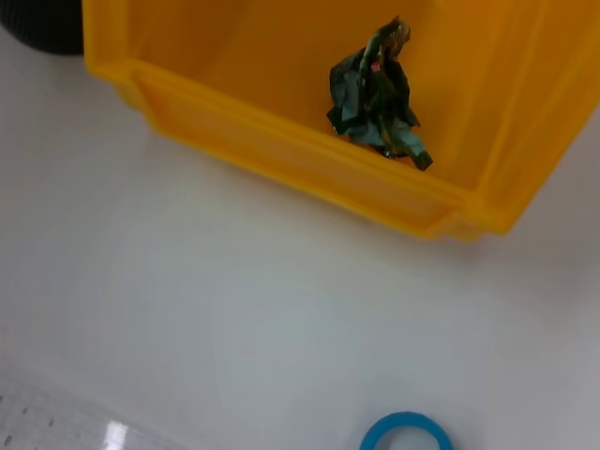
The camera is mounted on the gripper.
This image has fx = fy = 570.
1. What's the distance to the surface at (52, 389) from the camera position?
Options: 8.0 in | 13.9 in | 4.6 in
8.0 in
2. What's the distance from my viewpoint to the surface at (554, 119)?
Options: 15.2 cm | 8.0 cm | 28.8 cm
15.2 cm
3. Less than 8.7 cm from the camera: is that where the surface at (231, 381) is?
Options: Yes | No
No
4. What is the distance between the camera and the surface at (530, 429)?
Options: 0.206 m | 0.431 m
0.206 m
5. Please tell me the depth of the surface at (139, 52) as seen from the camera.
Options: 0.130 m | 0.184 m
0.184 m
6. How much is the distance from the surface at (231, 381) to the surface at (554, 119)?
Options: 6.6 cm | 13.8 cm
13.8 cm
